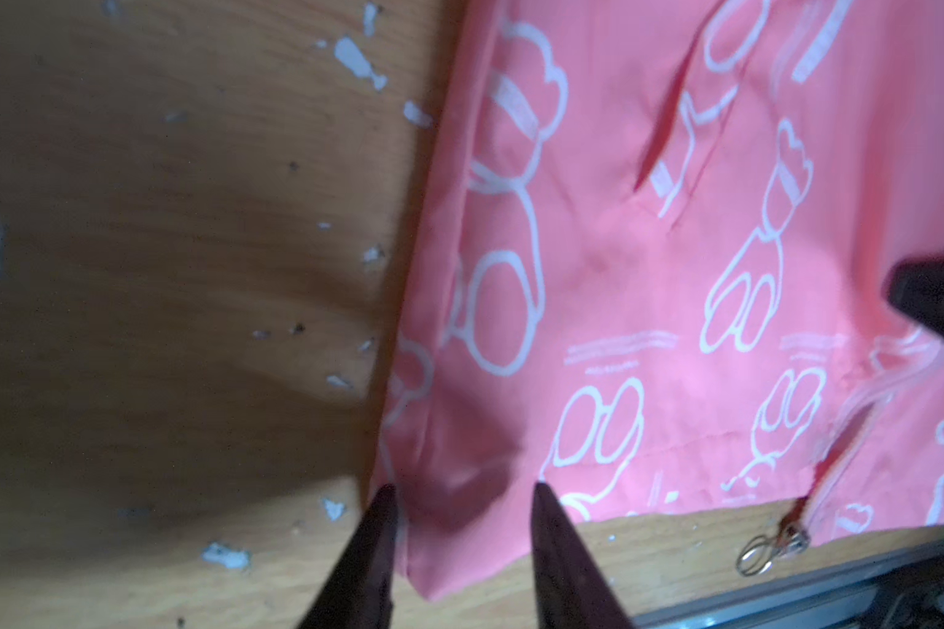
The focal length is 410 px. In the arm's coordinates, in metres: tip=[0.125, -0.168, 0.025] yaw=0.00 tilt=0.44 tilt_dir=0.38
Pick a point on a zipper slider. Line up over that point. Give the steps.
Zipper slider: at (788, 544)
Spot straight below the gripper: (438, 480)
Error right in the image ~ 0.187 m
Error up in the image ~ -0.110 m
Image right, in the arm's axes = (cos(yaw), sin(yaw)) = (cos(0.00), sin(0.00)) = (1.000, 0.000)
Image up, in the arm's axes = (-sin(yaw), cos(yaw)) = (0.000, 1.000)
Move = error right * image right + error up * image up = 0.187 * (1.000, 0.000) + (-0.110) * (0.000, 1.000) = (0.187, -0.110) m
New position = tip + move = (0.125, -0.168) + (0.187, -0.110) = (0.312, -0.278) m
Distance to move = sqrt(0.187**2 + (-0.110)**2) = 0.217 m
Already lined up (within 0.02 m)? 0.217 >= 0.02, so no
